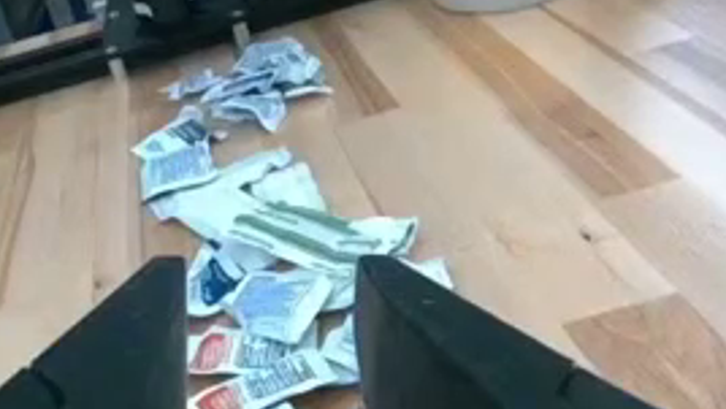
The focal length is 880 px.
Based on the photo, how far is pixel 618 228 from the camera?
0.406 meters

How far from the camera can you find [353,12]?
0.719m

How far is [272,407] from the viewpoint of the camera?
332mm

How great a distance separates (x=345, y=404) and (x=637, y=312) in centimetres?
11.6

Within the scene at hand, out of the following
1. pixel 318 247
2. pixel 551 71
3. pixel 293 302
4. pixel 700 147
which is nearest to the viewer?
pixel 293 302

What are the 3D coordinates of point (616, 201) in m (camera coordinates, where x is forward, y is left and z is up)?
(0.424, -0.111, 0.002)

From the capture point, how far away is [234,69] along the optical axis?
25.61 inches

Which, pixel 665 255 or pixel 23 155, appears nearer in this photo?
pixel 665 255

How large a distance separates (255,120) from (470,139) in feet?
0.488

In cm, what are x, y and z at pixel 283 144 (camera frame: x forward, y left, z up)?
(53.7, 5.0, 3.7)

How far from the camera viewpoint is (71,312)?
0.421 metres

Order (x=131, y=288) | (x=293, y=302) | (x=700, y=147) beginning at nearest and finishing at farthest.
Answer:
(x=131, y=288) → (x=293, y=302) → (x=700, y=147)

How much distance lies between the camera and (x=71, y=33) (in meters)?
0.841

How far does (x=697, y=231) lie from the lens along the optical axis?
0.394 meters

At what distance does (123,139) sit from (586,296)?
344mm

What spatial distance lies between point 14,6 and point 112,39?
4.674ft

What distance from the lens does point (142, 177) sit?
53.3cm

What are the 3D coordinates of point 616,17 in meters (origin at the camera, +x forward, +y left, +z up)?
(0.607, -0.162, 0.123)

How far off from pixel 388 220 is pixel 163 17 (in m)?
0.371

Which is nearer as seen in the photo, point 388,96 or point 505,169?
point 505,169

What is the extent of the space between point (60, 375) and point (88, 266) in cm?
40.3

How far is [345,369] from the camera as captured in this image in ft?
1.120

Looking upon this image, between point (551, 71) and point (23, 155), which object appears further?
point (23, 155)
